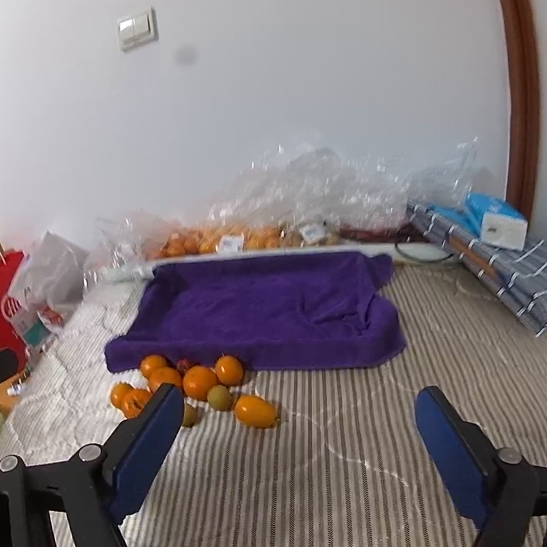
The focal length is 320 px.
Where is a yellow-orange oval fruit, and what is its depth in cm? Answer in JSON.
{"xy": [254, 411], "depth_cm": 29.7}
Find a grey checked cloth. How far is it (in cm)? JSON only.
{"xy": [538, 282], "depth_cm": 37.5}
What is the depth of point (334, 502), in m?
0.232
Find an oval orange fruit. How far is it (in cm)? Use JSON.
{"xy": [199, 378], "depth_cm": 33.0}
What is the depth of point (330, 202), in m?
0.585
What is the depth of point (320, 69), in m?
0.494
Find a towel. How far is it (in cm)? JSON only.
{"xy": [308, 310], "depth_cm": 44.0}
